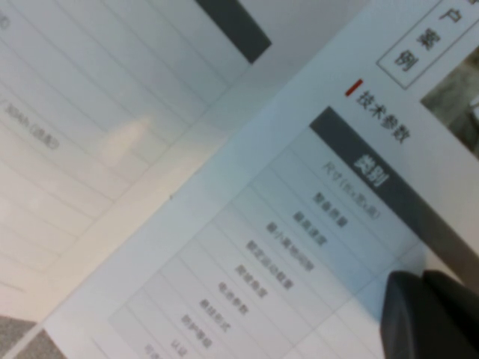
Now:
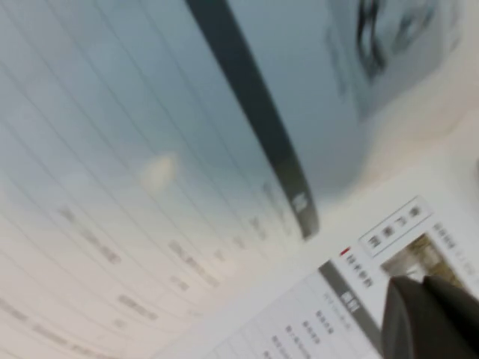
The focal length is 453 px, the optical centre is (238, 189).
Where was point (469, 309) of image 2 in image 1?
on the gripper
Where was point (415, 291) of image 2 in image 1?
on the gripper
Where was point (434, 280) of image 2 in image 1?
on the gripper
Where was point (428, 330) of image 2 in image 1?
on the gripper
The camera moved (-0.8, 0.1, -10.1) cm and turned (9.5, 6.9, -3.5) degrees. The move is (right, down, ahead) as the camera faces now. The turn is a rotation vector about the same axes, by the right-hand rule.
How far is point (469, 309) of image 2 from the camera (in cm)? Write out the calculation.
Same point in image 1: it moves with the camera, so can't triangulate
Depth ~ 9.7 cm
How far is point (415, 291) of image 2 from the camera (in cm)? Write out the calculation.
Same point in image 1: it moves with the camera, so can't triangulate
Depth ~ 10.6 cm
